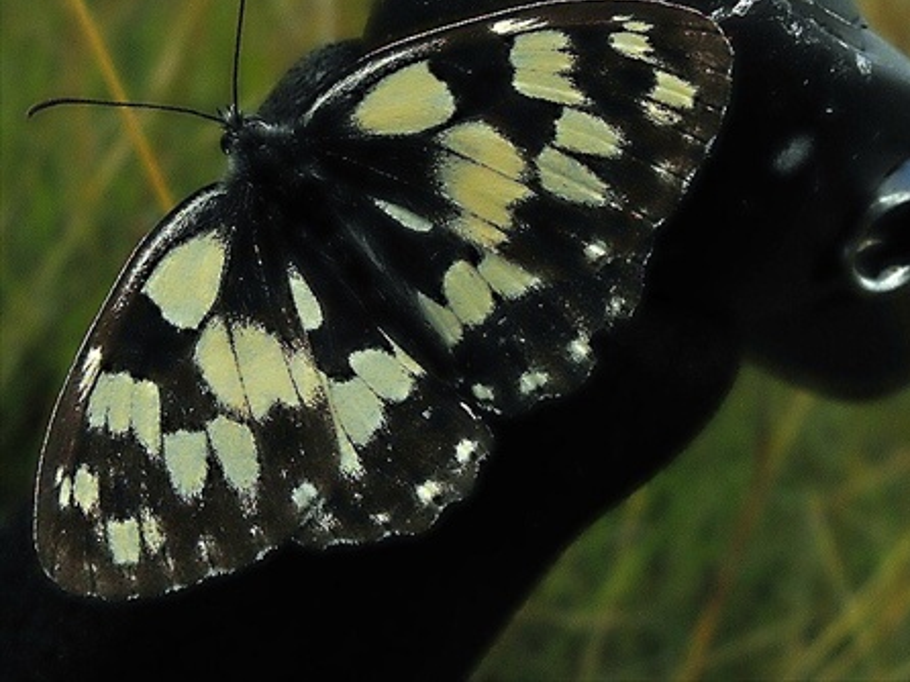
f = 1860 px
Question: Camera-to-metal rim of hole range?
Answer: 0.114 metres.

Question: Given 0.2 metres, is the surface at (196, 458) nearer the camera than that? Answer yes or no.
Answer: Yes.

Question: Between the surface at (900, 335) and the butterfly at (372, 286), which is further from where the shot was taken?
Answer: The surface at (900, 335).

